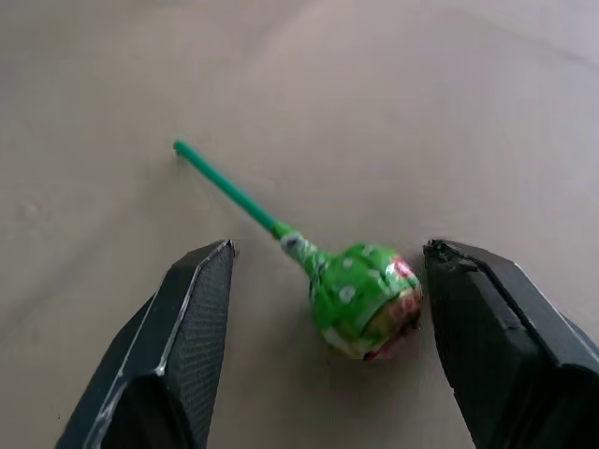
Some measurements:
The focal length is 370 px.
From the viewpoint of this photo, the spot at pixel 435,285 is 94 millimeters away.
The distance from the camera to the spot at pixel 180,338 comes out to 61 millimeters.
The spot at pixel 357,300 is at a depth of 81 millimeters.
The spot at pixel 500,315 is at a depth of 64 millimeters.
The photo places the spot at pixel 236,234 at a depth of 113 millimeters.
